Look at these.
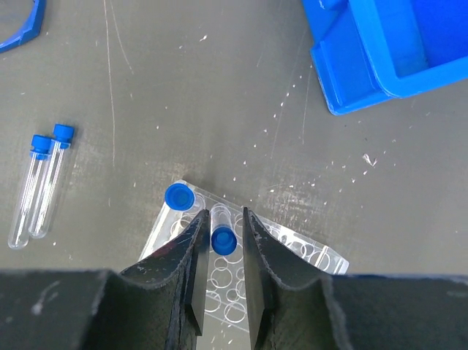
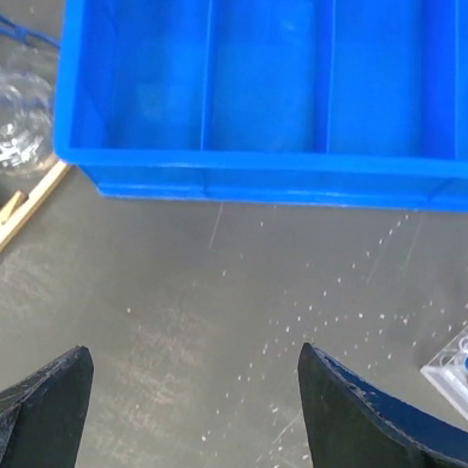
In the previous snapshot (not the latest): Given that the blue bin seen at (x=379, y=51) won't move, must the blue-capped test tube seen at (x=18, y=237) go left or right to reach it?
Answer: right
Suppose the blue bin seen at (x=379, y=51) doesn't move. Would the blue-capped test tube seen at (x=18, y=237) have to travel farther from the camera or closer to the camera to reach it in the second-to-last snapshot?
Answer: closer
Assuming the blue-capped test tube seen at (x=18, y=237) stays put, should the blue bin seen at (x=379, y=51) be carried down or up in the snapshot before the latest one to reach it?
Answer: down
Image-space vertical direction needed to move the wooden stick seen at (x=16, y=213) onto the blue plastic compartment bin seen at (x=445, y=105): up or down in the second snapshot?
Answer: up
